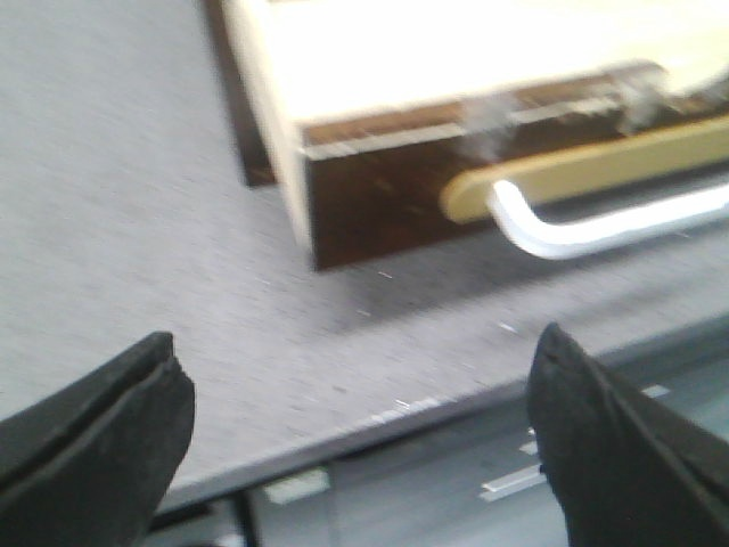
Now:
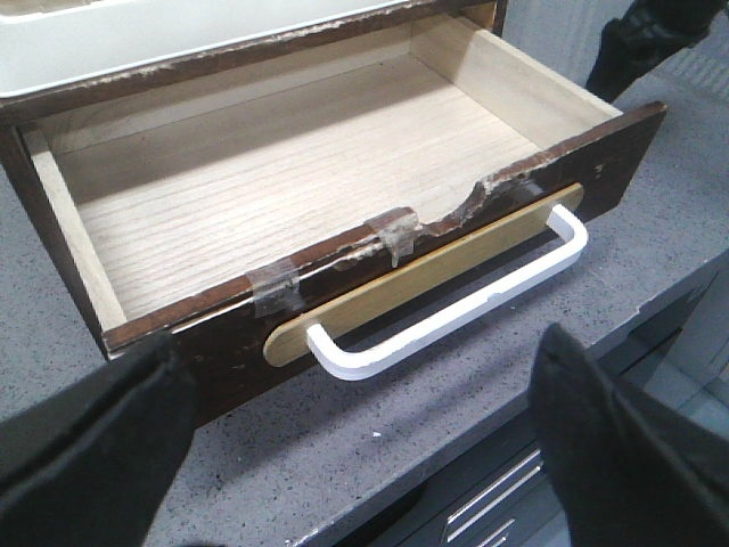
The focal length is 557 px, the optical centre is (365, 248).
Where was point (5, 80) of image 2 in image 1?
out of view
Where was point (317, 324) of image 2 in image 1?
[512, 183]
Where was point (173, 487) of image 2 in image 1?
[298, 321]
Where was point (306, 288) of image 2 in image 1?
[521, 136]
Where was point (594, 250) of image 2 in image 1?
out of view
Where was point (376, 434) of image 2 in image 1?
[507, 327]
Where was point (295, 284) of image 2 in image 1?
[514, 127]
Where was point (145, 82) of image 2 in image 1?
out of view
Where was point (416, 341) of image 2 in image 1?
[625, 228]
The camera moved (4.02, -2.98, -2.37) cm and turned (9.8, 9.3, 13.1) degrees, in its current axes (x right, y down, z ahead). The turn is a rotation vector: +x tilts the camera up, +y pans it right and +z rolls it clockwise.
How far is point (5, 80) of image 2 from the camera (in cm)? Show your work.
In image 1: out of view, so can't triangulate
Depth by eye: about 26.8 cm
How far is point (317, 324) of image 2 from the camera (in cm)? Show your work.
In image 1: (512, 183)
Lens distortion: small
Corrected for the turn = (512, 183) rotated by (-9.8, -9.3, -13.1) degrees = (411, 258)
Disparity in x = 411 - 317 = 94 px
Pixels from centre = 411 - 365 = 46 px
Depth = (focal length * move right - pixels from centre * move ahead) / disparity = (557 * 4.02 - 46 * (-2.37)) / 94 = (2239.14 - (-109.02)) / 94 = 2348.16 / 94 = 25.0 cm
